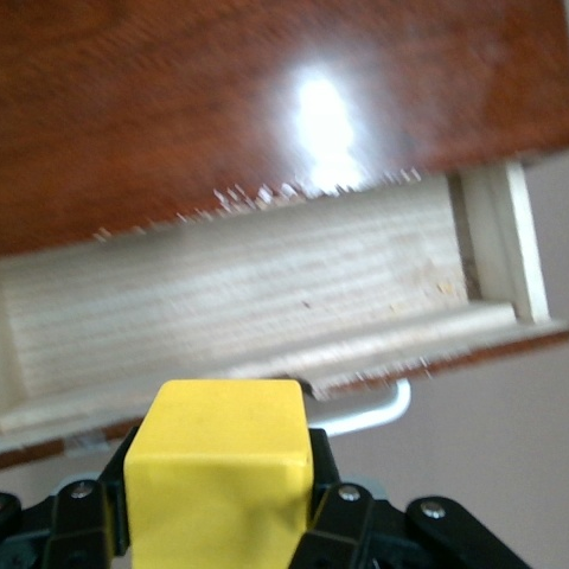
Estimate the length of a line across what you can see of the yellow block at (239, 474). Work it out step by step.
Actual size ≈ 5.0 cm
Endpoints: (125, 474), (312, 474)
Size in pixels = 312 - 125 = 187 px
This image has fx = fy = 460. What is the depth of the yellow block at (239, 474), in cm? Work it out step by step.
Distance = focal length × actual size / size in pixels = 460 × 5.0 / 187 = 12.3 cm
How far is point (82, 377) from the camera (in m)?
0.29
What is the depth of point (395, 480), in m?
0.43
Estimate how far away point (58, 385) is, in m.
0.29
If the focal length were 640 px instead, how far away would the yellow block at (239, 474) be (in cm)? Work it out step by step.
Distance = focal length × actual size / size in pixels = 640 × 5.0 / 187 = 17.1 cm
